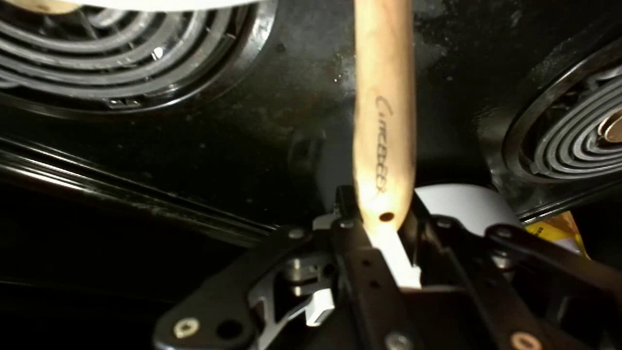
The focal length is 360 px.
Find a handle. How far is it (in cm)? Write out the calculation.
Location: (385, 111)
Edges: (354, 120), (415, 121)
Span in the image = sqrt((415 - 354)^2 + (121 - 120)^2) = 61 px
True span: about 2.3 cm
Distance = focal length * true span / span in the image = 360 * 2.3 / 61 = 13.6 cm
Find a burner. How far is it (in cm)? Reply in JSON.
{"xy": [95, 59], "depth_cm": 20.8}
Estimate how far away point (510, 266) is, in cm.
11.4
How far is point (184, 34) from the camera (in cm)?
20.3
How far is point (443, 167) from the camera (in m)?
0.384
